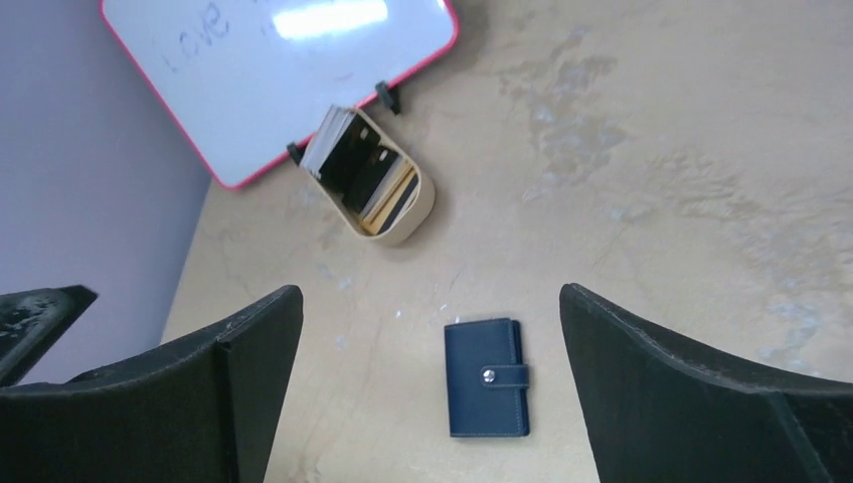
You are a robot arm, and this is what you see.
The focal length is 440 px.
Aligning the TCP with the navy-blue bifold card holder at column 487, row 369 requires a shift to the right.
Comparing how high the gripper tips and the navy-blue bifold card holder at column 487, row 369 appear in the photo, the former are higher.
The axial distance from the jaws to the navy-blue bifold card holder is 8.3cm.
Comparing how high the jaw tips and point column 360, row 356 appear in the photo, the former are higher.
